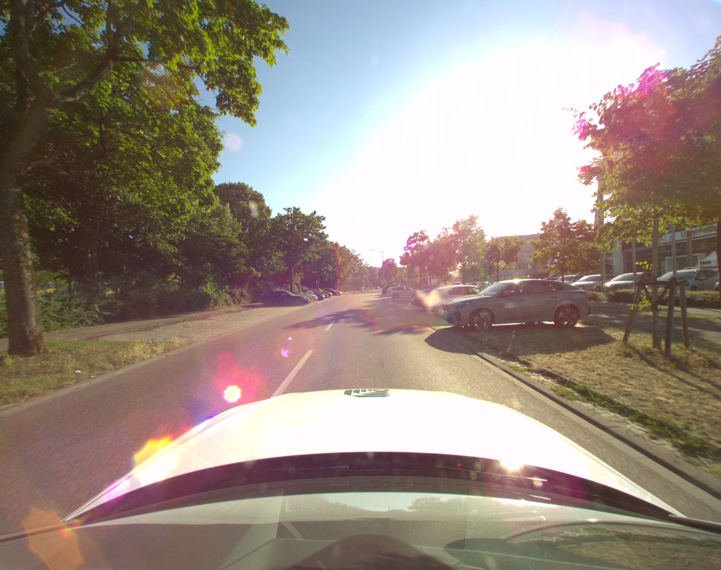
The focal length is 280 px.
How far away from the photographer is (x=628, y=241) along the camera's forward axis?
227 inches

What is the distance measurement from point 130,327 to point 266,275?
2518 centimetres

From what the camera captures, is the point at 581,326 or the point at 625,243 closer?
the point at 625,243

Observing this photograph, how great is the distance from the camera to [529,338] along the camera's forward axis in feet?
22.9

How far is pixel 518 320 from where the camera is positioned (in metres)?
8.61

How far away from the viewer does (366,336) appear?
8643 mm

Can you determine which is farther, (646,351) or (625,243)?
(625,243)

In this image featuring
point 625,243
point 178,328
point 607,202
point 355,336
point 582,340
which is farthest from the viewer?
point 178,328

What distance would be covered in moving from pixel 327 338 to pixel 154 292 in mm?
15067

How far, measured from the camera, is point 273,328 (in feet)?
36.7

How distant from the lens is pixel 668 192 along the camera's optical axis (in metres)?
5.19

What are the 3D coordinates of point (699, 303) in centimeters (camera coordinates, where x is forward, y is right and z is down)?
(1163, 1436, 78)

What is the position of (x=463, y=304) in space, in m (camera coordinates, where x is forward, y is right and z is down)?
(8.78, 3.27, 0.61)

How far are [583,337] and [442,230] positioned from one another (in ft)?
77.2

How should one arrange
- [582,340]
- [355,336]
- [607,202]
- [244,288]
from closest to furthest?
[607,202]
[582,340]
[355,336]
[244,288]

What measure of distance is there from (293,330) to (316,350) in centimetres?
380

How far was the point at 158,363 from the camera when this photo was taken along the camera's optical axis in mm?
6313

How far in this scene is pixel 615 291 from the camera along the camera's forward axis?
51.5 ft

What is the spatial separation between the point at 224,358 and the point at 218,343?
2450 mm

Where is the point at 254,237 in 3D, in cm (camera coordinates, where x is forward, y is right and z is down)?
(3343, -1266, -561)

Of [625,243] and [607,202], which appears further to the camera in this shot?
[625,243]

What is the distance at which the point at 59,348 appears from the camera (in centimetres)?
735

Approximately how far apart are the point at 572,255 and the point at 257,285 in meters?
30.4
